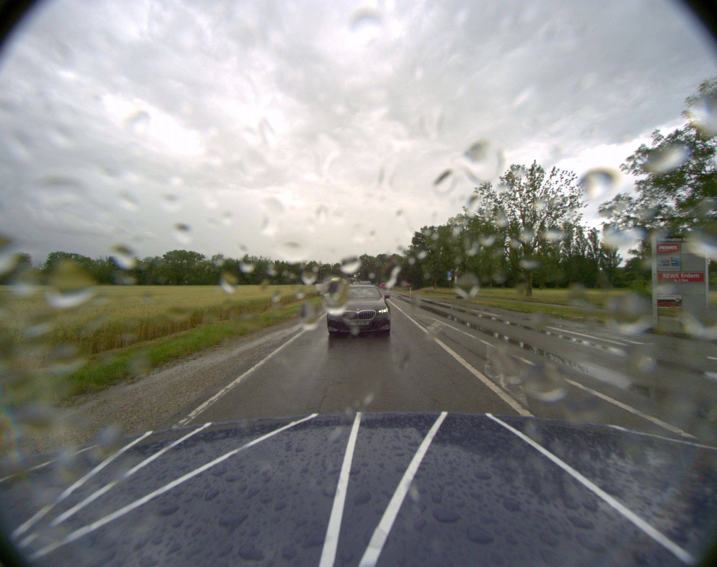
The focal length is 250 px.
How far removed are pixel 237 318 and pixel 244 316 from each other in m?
0.47

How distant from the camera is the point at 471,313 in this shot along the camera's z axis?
1399cm

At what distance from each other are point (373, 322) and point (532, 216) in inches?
1047

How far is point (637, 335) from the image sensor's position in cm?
926

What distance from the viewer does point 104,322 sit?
25.1ft

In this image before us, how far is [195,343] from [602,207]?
68.2 ft

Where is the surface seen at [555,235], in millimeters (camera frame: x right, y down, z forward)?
(19228, -4989, 24780)

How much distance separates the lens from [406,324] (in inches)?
391

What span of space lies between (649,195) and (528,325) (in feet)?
44.0

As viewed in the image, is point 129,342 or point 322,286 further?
point 322,286

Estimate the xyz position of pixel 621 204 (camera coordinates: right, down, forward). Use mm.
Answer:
(14313, -4486, 13773)

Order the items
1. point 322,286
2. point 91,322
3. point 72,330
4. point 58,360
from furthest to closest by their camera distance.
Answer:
point 322,286
point 91,322
point 72,330
point 58,360

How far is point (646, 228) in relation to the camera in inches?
504

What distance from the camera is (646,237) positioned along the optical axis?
1251cm

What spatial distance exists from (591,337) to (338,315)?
804cm

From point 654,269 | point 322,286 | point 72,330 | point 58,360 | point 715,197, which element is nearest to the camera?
point 58,360

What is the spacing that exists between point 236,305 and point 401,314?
30.3ft

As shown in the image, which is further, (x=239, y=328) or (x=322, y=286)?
(x=322, y=286)

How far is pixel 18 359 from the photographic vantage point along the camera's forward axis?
5.32 metres

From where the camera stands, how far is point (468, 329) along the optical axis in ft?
29.3

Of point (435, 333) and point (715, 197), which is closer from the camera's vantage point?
point (435, 333)

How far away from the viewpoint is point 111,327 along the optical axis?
7.23 metres

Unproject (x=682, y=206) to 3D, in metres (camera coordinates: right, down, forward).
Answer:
(14.62, -3.59, 11.40)
